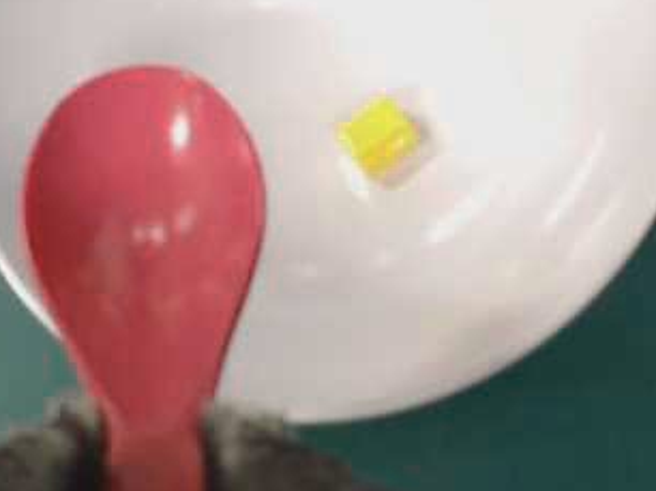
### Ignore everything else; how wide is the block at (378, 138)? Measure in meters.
It measures about 0.015 m.

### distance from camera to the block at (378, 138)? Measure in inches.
Estimated at 12.7 in.

